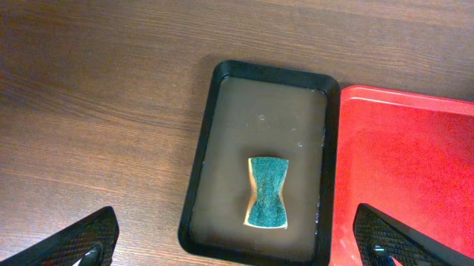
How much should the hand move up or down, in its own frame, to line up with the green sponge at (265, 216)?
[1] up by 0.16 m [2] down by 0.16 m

[2]

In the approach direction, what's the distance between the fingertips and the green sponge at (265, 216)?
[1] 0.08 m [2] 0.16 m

[2]

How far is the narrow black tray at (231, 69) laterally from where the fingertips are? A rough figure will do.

Left by 0.01 m

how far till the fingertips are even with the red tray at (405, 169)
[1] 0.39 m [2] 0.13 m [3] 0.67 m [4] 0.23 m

[4]

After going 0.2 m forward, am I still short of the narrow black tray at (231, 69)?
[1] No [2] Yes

[2]

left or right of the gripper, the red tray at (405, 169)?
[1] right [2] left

[1]

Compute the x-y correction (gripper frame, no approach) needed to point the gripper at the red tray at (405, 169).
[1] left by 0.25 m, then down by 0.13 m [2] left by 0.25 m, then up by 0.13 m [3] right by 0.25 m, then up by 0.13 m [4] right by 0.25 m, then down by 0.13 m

[4]

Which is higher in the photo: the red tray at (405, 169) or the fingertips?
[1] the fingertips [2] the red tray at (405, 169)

[2]

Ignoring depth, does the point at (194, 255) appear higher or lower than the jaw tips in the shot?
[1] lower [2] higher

[1]

